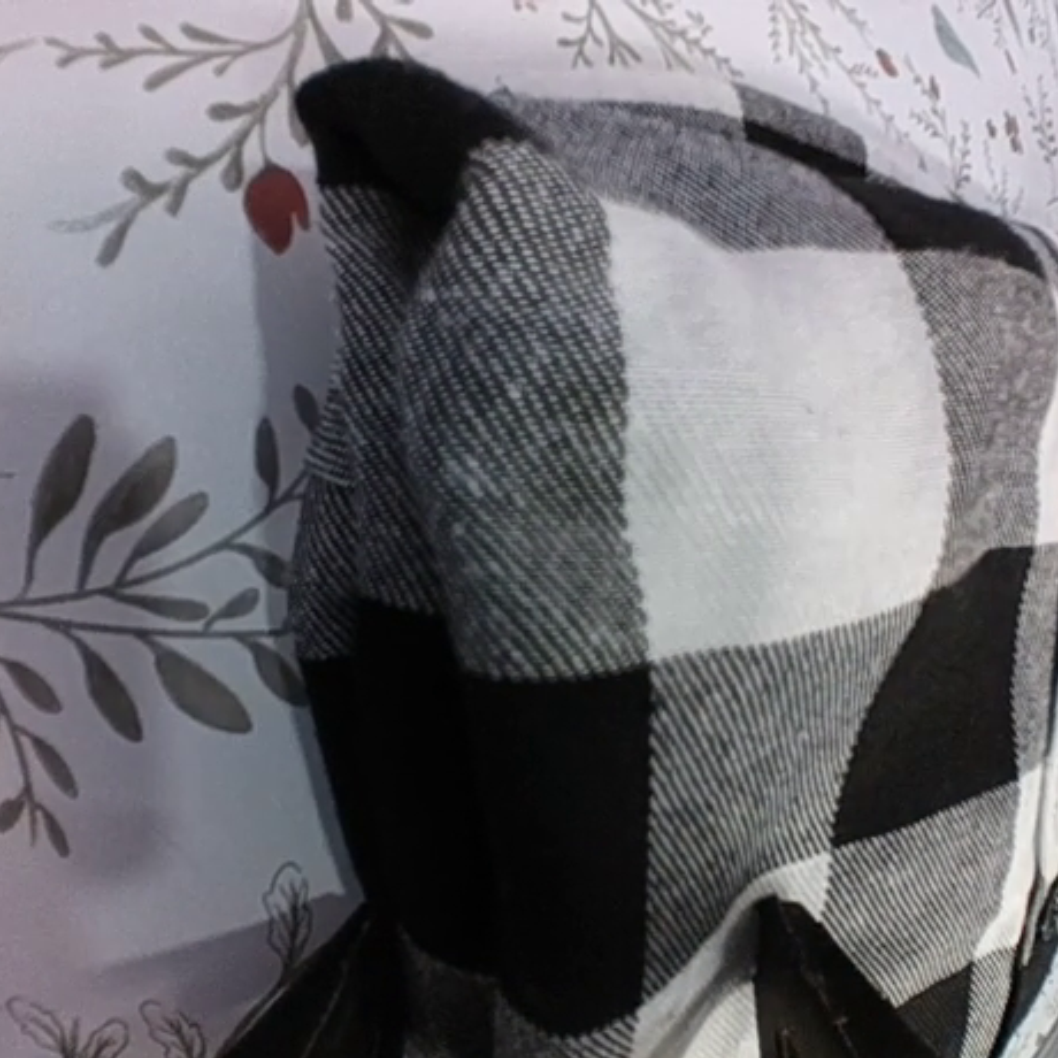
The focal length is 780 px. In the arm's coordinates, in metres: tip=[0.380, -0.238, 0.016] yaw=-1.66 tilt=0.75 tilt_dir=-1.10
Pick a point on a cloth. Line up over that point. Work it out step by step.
Cloth: at (734, 461)
Spot straight below the gripper: (579, 938)
Error right in the image ~ -0.003 m
Error up in the image ~ 0.060 m
Image right, in the arm's axes = (cos(yaw), sin(yaw)) = (cos(-1.66), sin(-1.66)) = (-0.089, -0.996)
Image up, in the arm's axes = (-sin(yaw), cos(yaw)) = (0.996, -0.089)
Move = error right * image right + error up * image up = -0.003 * (-0.089, -0.996) + 0.060 * (0.996, -0.089) = (0.060, -0.002) m
New position = tip + move = (0.380, -0.238) + (0.060, -0.002) = (0.440, -0.240) m
Length of the move = sqrt(0.060**2 + (-0.002)**2) = 0.060 m
Lined up already (within 0.02 m)? 0.060 >= 0.02, so no
